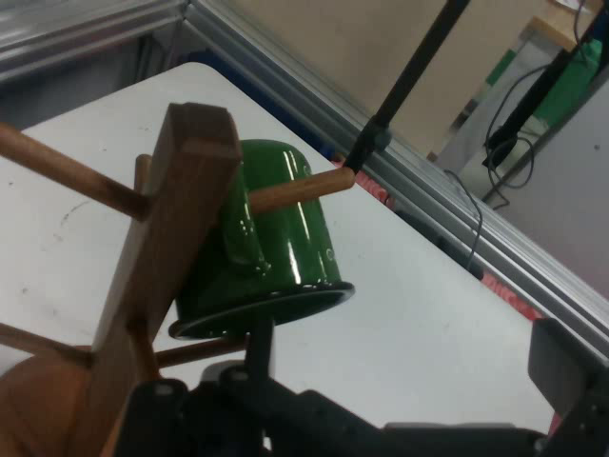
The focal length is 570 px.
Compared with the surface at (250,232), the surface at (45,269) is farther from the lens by 26.5 cm.
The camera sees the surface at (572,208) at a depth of 102.2 cm.
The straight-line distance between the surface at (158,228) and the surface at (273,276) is 5.7 cm.
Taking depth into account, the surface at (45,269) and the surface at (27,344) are 23.4 cm apart.
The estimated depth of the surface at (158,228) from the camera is 21.3 cm.
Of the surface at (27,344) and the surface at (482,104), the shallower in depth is the surface at (27,344).
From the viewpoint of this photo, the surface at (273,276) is 24.6 cm away.
